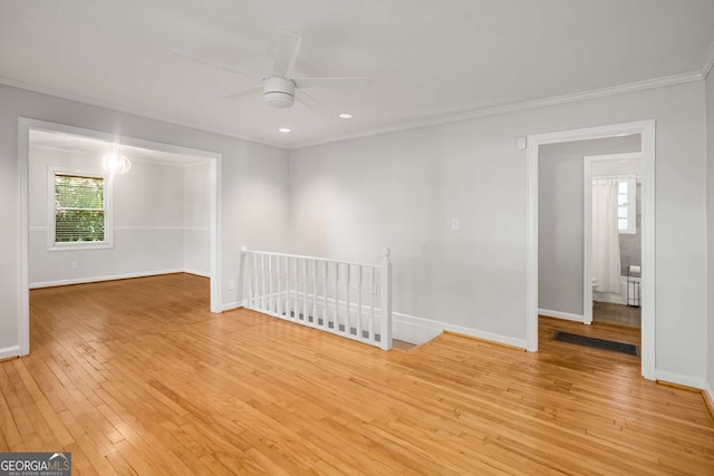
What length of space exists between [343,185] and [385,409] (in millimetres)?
3269

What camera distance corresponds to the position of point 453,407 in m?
2.42

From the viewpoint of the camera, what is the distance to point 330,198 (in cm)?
514

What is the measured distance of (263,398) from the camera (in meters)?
2.52

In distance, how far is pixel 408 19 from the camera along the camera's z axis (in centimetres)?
206

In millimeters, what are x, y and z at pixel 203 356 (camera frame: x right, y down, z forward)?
(-1456, 1122, 3285)

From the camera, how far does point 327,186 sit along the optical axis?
5172mm

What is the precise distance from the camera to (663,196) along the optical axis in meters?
2.83

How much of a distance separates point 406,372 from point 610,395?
5.06ft

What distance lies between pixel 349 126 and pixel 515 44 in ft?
7.85

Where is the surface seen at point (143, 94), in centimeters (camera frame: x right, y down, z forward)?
(-204, -137, 331)

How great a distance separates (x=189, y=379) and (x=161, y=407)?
424mm

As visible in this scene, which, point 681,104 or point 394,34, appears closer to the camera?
point 394,34

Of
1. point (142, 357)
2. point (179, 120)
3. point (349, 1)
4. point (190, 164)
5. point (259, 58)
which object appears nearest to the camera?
point (349, 1)

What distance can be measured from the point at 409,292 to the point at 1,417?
145 inches

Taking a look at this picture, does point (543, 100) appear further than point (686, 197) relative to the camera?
Yes

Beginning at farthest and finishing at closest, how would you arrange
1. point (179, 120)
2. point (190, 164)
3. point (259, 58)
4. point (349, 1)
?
point (190, 164)
point (179, 120)
point (259, 58)
point (349, 1)

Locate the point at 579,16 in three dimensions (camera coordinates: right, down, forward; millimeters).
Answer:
(1292, -1289, 2010)

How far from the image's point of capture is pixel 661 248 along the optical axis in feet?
9.36

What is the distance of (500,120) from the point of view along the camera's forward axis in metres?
3.63

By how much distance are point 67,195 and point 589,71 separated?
8350mm

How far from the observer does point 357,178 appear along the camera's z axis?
15.8 feet

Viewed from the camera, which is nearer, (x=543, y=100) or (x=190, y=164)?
(x=543, y=100)
